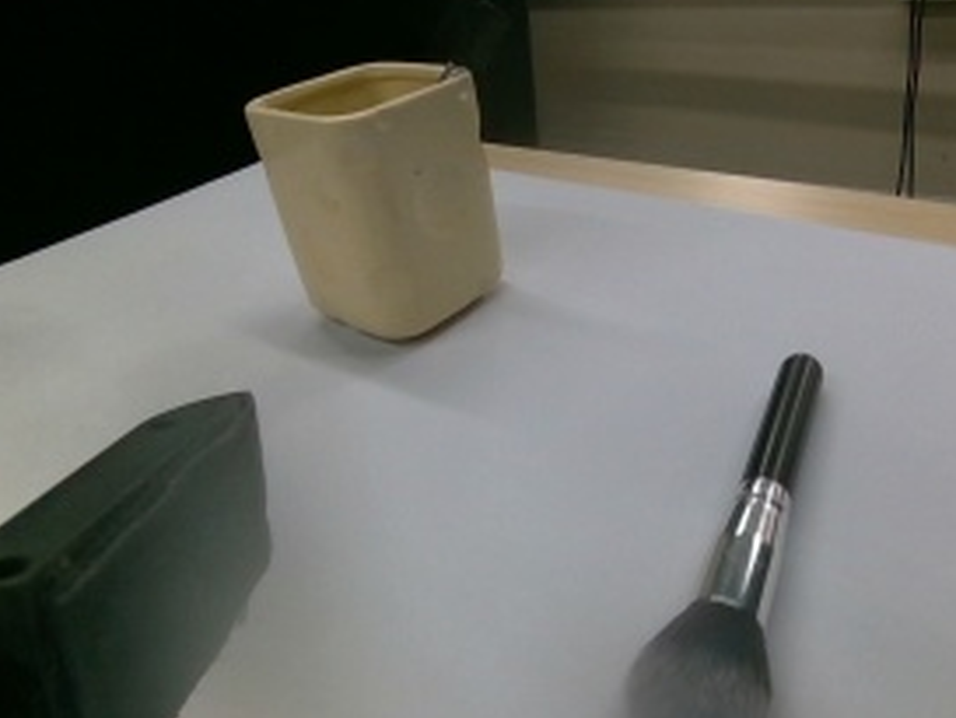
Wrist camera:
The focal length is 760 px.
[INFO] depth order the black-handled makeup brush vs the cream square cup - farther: The cream square cup.
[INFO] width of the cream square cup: 9.9cm.
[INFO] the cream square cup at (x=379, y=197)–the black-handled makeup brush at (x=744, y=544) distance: 20.2cm.
